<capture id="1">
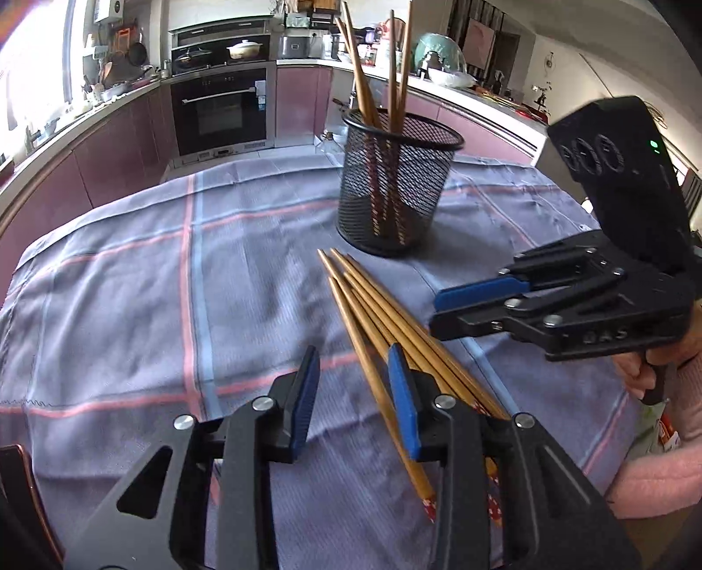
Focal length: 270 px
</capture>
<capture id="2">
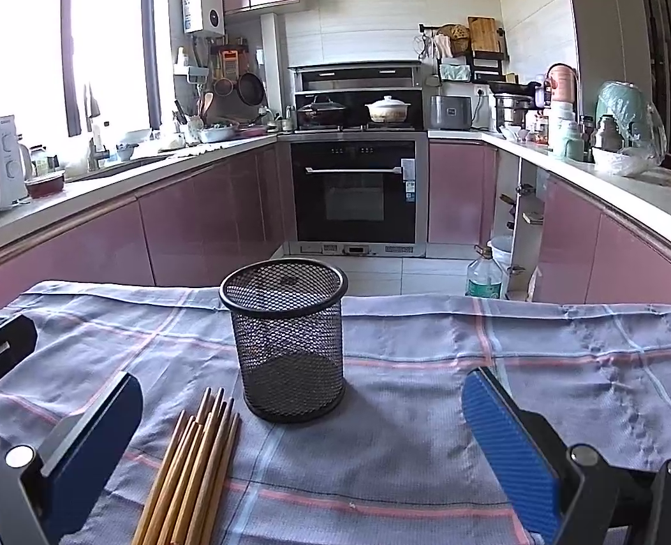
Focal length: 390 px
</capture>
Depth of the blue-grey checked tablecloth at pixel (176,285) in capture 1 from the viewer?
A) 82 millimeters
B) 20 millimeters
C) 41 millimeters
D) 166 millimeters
D)
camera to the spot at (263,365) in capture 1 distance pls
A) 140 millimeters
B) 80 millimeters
A)
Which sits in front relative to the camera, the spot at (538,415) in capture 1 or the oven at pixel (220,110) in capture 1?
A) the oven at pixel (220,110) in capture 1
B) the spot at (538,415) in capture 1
B)
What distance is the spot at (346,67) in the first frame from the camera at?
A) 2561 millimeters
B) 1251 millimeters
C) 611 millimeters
B)
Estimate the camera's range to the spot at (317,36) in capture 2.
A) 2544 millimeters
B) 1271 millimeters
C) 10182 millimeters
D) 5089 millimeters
A)
